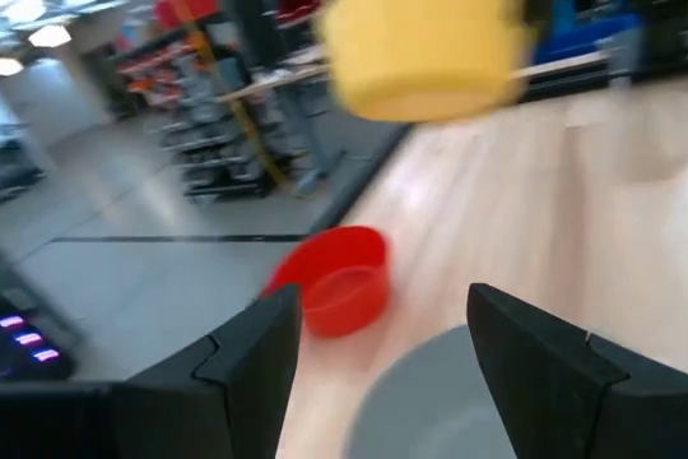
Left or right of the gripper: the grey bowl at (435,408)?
right
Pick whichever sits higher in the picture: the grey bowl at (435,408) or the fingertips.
the fingertips
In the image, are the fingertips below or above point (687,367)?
above
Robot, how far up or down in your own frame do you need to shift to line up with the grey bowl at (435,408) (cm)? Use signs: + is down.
12.6
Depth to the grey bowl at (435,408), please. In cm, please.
24.5
